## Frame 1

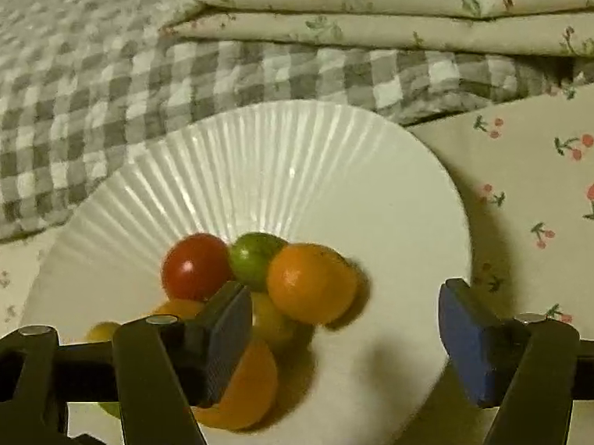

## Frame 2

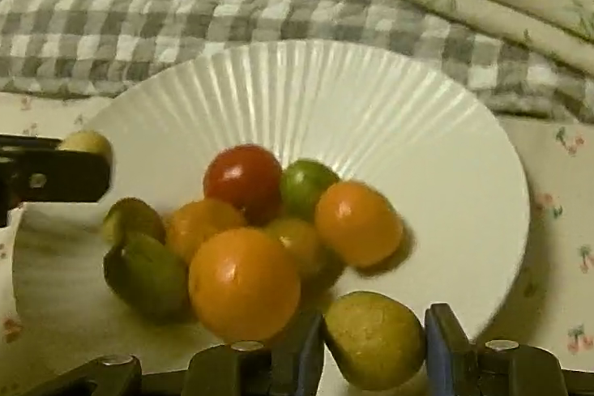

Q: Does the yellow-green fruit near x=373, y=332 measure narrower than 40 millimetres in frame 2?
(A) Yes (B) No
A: (A) Yes
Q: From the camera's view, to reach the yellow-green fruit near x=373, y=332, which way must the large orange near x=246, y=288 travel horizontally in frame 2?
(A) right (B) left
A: (A) right
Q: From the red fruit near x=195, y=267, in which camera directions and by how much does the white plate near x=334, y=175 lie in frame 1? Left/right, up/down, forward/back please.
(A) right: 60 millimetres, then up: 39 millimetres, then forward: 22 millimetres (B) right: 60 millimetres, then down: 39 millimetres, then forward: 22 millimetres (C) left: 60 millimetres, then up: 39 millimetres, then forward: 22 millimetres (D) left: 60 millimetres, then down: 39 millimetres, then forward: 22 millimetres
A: (A) right: 60 millimetres, then up: 39 millimetres, then forward: 22 millimetres
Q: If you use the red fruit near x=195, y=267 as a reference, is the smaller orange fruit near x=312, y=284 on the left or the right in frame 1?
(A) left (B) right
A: (B) right
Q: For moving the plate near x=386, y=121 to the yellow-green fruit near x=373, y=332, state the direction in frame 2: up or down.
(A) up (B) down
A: (B) down
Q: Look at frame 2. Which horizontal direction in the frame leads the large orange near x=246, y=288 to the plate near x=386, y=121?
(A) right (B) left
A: (A) right
